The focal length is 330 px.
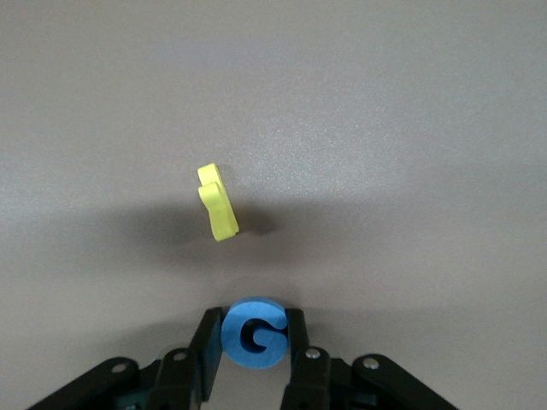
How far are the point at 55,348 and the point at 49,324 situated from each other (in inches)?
0.46

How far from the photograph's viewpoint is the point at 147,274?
6.03 inches

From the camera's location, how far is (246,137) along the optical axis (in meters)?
0.150

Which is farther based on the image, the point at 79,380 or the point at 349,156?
the point at 349,156

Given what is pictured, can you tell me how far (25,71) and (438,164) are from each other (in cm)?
19.4

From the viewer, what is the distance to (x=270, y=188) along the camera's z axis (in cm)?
15.1

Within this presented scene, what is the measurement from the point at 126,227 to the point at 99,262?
21mm

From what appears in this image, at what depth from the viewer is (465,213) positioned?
0.150 m

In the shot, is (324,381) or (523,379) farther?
(523,379)

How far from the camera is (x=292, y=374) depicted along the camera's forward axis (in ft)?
0.340

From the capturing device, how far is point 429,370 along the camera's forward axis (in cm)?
15.3

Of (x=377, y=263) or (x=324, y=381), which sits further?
(x=377, y=263)

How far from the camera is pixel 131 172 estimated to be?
15.2 cm

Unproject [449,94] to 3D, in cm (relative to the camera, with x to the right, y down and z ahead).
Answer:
(7.8, -5.1, 14.8)

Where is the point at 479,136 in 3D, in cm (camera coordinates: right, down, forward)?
(9.2, -3.2, 14.9)

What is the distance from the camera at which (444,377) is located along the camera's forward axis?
0.501 ft

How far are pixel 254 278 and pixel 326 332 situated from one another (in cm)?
4.2

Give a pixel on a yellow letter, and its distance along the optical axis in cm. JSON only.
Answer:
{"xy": [218, 202], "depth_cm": 13.7}
